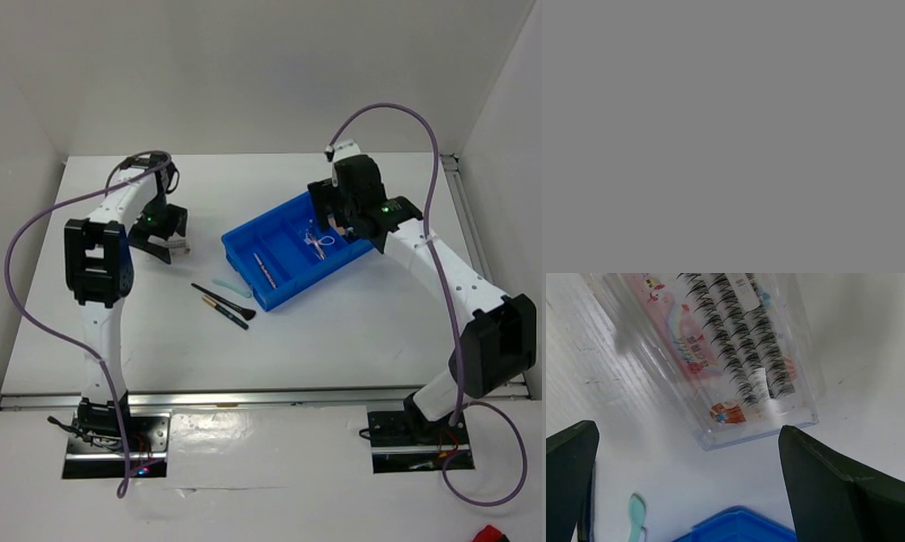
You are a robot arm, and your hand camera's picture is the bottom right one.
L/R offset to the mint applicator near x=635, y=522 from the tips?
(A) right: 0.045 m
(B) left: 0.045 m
(B) left: 0.045 m
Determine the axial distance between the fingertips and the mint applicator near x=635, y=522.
0.008 m
